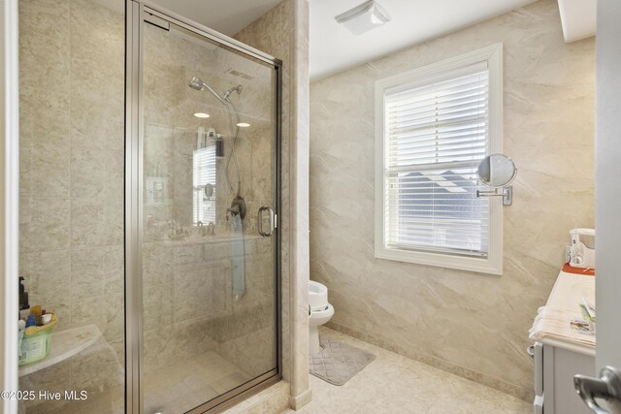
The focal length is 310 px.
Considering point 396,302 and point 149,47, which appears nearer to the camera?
point 149,47

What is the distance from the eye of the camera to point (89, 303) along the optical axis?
1.50 m

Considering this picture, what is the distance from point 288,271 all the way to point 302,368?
60cm

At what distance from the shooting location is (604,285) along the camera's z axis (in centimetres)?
48

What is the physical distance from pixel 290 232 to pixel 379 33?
1.61m

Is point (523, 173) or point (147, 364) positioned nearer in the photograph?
point (147, 364)

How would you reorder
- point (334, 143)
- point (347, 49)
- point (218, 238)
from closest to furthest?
point (218, 238)
point (347, 49)
point (334, 143)

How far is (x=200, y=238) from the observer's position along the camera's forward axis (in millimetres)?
1655

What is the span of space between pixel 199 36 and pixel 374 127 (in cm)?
161

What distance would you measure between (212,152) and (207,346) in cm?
106

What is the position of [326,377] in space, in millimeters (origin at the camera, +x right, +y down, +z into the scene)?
(115, 1224, 2209)

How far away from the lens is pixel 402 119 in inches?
101

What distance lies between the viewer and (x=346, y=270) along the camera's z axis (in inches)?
115

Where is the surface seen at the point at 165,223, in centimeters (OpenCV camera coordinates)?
(-71, 8, 150)

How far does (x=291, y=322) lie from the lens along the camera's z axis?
6.20ft

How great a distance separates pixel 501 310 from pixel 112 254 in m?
2.36

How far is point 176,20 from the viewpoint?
148cm

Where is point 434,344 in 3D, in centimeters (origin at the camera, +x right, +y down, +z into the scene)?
(95, 106, 236)

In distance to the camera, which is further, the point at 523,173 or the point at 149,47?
the point at 523,173

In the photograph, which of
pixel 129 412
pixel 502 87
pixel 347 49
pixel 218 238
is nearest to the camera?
pixel 129 412

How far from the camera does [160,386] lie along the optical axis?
148 cm

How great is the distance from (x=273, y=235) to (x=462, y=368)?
168 centimetres

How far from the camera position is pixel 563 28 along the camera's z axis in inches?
67.4
